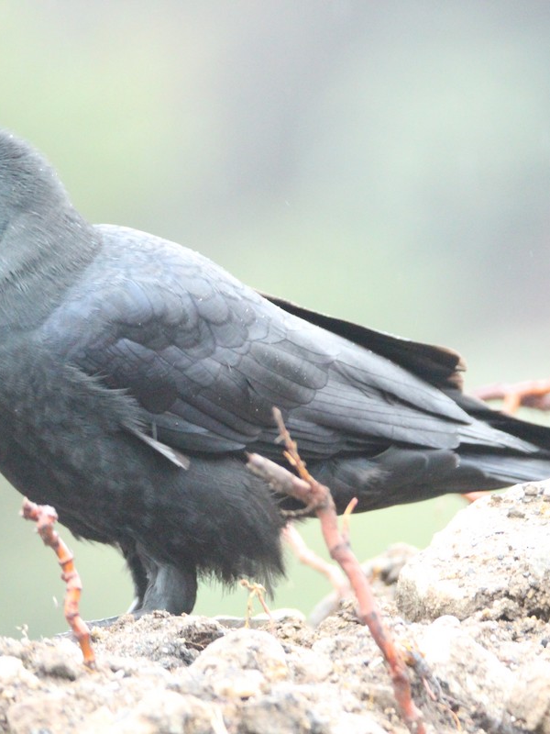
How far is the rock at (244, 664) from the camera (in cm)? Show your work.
Opposite edges: (188, 669), (289, 669)
Physical size ≈ 4.9 cm
Size in the image = 289 - 188 = 101 px
Focal length ≈ 17860 px
Distance = focal length · physical size / size in the image = 17860 · 4.9 / 101 = 866.5 cm
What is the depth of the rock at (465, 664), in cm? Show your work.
Opposite edges: (421, 631), (505, 709)
Physical size ≈ 5.5 cm
Size in the image = √((505 - 421)² + (709 - 631)²) = 115 px
Distance = focal length · physical size / size in the image = 17860 · 5.5 / 115 = 854.2 cm
